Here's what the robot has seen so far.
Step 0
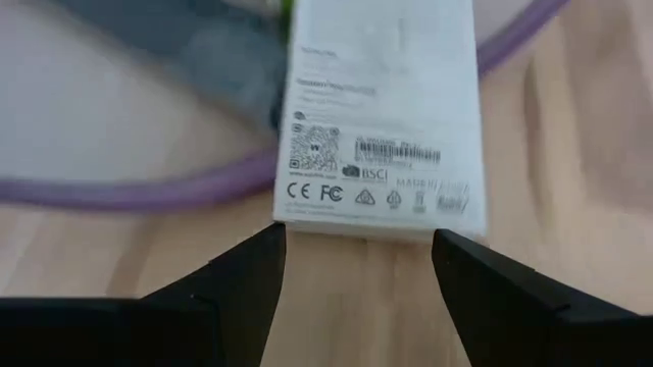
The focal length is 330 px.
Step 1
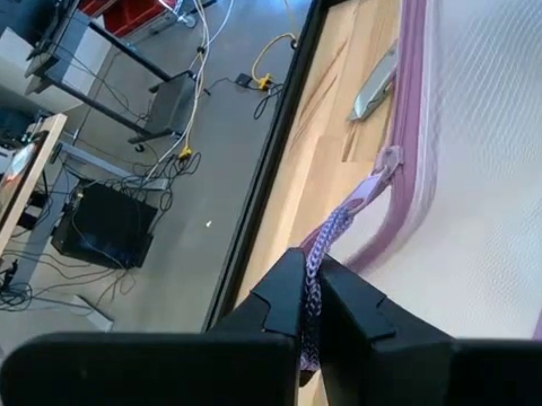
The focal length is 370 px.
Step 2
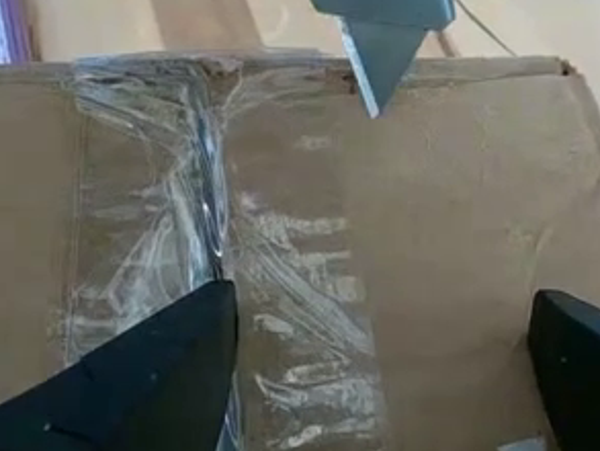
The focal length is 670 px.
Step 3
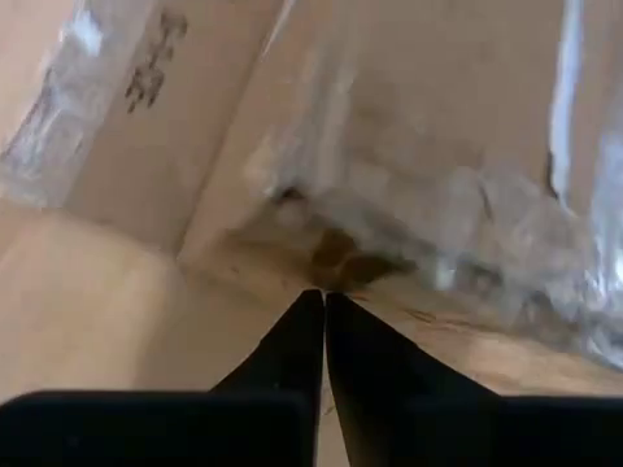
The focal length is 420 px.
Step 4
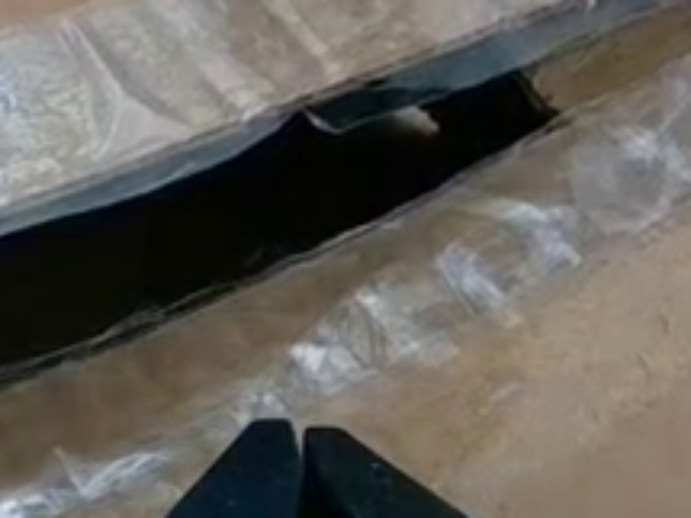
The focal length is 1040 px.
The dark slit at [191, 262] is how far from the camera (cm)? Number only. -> 12.7
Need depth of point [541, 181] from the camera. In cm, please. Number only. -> 14.2
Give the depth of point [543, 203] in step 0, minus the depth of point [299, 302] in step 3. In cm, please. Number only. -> 5.3
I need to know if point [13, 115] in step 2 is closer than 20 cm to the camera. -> Yes.
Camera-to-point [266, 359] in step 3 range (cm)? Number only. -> 6.6
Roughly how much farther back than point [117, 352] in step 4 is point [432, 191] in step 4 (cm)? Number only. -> 2.2
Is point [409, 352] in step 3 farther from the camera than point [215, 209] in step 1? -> No.
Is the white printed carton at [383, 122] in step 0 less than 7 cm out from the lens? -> No.
